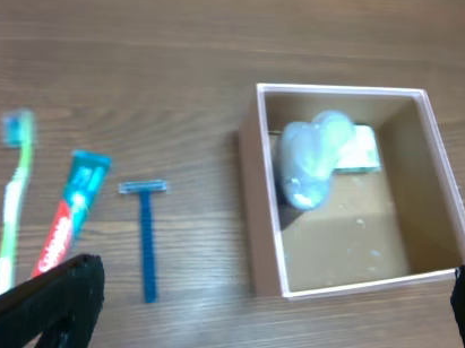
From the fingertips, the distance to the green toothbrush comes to 14.8 inches.
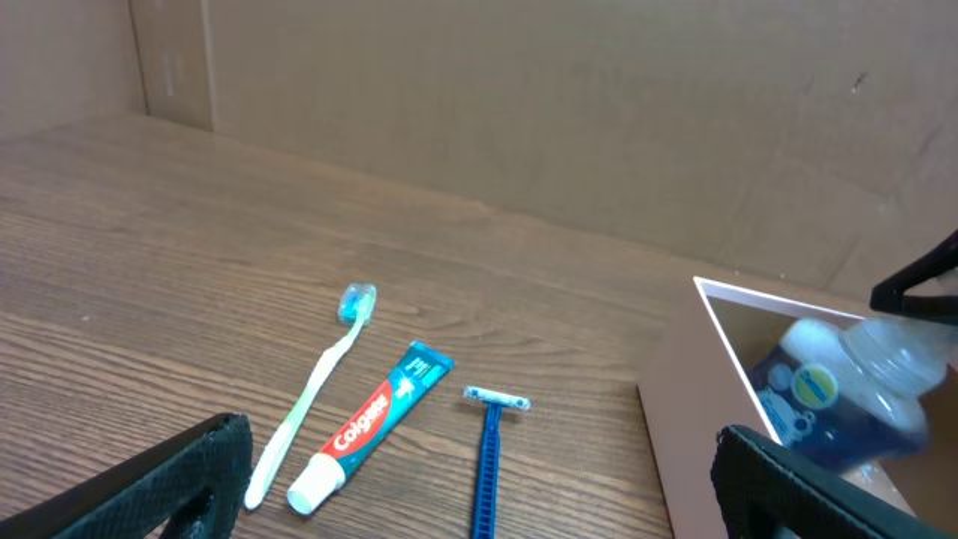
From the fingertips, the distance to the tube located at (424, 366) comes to 9.7 inches.
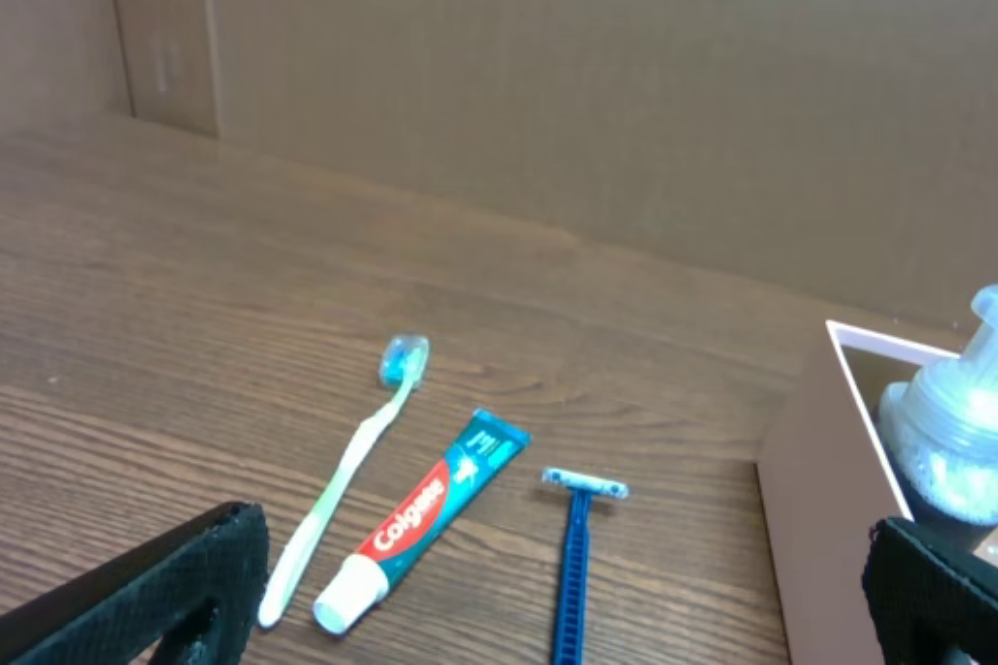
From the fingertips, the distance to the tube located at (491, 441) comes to 9.7 inches.
